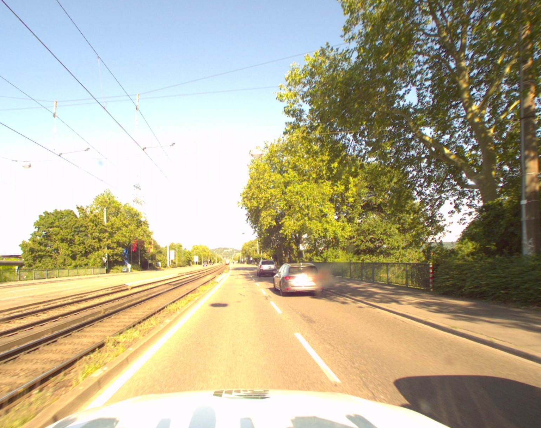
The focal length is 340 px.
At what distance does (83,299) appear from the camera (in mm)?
14674

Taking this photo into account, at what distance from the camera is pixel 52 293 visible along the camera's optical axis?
61.0 feet

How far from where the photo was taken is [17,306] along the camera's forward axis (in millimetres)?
12392

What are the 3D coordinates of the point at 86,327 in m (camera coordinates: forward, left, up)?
(8.62, 5.07, -3.05)

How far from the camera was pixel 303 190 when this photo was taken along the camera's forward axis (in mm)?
43971

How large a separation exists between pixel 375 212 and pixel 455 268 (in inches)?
1565

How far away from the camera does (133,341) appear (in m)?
6.23

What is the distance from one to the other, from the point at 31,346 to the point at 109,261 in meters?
59.4

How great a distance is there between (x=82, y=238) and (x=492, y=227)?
55483 mm

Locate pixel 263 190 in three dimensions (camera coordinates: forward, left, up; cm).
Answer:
(4471, 106, 280)

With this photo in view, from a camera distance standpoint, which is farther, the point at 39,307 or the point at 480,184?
the point at 480,184

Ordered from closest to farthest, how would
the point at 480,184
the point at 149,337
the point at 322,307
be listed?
1. the point at 149,337
2. the point at 322,307
3. the point at 480,184

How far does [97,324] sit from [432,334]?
8620mm

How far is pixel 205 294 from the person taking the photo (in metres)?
15.2

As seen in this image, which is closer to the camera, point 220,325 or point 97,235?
point 220,325

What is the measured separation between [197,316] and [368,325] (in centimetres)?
452

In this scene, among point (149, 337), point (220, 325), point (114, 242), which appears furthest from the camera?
point (114, 242)

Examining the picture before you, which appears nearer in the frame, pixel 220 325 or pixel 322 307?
pixel 220 325

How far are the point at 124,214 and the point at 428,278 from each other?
56.8 meters

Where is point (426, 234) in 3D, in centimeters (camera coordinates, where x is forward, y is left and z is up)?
(2241, -961, -139)

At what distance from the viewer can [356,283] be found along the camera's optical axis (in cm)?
1964

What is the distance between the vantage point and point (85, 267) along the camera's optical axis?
50.5m

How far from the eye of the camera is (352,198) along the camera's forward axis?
46829mm
